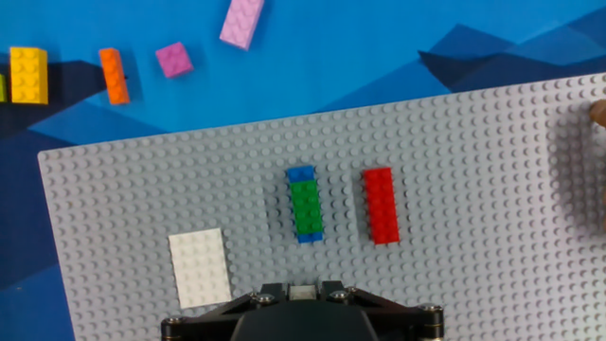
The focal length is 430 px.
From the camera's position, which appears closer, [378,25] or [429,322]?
[429,322]

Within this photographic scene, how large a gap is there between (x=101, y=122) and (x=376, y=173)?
0.174 meters

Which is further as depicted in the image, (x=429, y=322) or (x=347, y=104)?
(x=347, y=104)

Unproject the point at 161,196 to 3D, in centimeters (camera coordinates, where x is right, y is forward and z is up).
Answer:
(-9.3, 27.3, -1.3)

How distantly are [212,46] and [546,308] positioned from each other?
28.0 cm

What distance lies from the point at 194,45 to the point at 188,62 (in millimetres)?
14

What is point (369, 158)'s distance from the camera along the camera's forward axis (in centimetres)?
27.6

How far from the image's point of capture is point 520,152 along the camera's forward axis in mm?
280

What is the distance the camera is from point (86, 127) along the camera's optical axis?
268 mm

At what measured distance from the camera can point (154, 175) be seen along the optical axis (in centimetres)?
27.2

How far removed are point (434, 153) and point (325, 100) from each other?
0.258ft

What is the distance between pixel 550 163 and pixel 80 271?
31.3 cm

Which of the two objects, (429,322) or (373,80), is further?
(373,80)

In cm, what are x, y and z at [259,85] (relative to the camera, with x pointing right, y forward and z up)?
(-3.0, 27.0, 5.7)

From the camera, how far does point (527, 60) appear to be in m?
0.274

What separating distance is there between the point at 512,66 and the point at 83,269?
304 mm

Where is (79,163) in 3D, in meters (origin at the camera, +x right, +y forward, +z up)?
(-0.142, 0.269, 0.008)

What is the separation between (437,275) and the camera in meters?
0.285

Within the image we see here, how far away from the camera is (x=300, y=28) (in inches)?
10.51

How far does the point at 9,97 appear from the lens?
262mm

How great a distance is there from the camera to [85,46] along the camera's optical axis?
26.3cm
